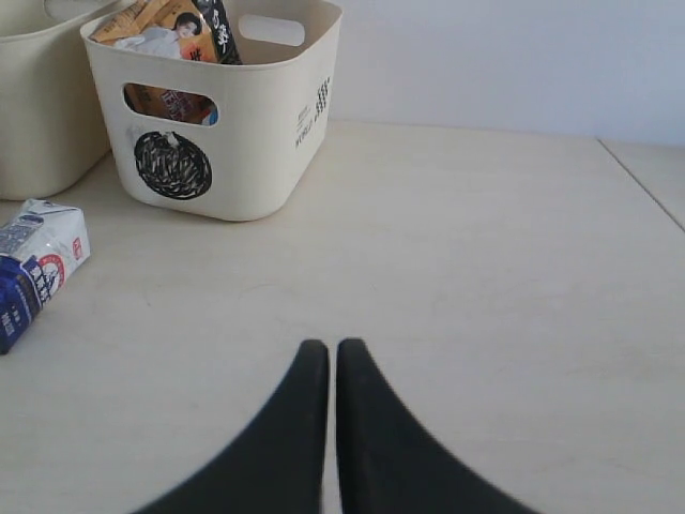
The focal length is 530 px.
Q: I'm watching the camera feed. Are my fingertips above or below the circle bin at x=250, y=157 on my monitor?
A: below
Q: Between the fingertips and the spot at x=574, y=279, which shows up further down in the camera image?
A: the fingertips
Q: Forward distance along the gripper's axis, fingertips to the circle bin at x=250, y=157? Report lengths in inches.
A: 12.4
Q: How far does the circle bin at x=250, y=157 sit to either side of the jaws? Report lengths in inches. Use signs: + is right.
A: -2.7
